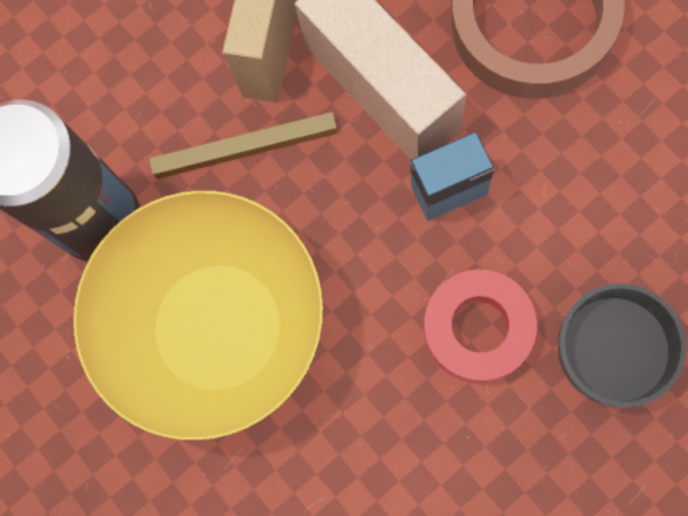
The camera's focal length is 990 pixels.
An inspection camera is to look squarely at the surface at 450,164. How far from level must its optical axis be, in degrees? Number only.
90
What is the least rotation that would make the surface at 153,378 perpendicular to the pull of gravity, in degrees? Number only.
50
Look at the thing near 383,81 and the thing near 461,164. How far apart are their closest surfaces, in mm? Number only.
9
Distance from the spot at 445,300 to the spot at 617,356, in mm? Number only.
102
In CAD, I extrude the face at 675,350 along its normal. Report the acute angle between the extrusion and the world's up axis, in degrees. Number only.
84
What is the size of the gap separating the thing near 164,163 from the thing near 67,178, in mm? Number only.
16
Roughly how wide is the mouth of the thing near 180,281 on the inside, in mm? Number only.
130
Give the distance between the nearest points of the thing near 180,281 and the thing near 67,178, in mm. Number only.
8
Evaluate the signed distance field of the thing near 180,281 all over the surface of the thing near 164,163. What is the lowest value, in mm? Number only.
48
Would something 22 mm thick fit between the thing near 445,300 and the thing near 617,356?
No.
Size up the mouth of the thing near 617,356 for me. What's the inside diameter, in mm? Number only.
62
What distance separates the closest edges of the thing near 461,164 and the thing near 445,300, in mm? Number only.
39
